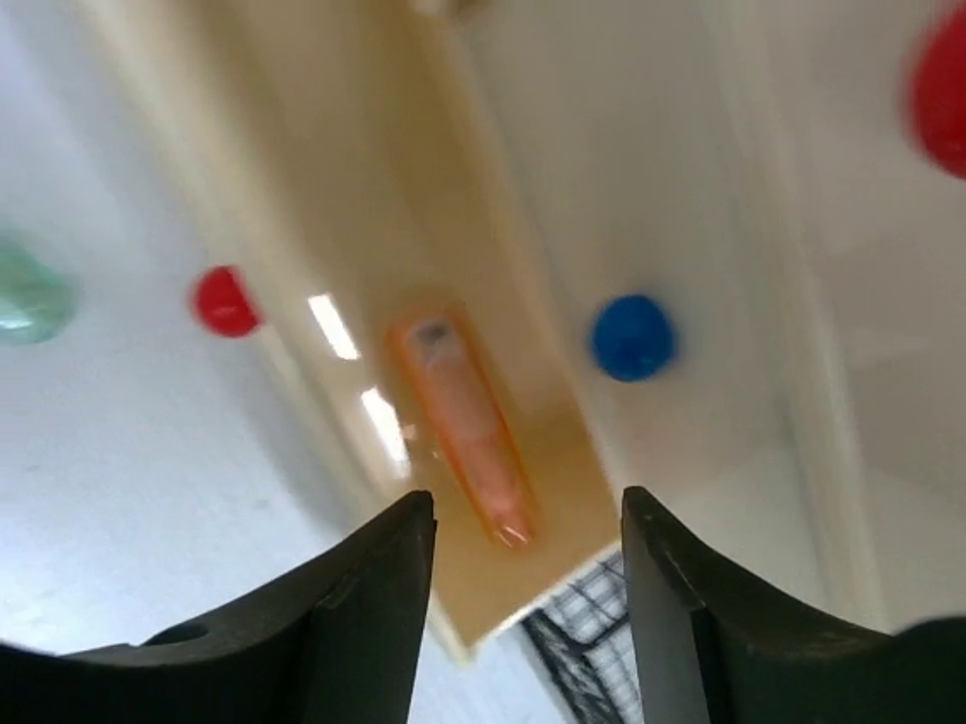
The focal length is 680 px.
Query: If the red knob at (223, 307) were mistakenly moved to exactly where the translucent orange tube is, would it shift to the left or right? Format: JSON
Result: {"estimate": "right"}
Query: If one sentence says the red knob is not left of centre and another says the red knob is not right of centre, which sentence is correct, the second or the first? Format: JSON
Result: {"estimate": "the second"}
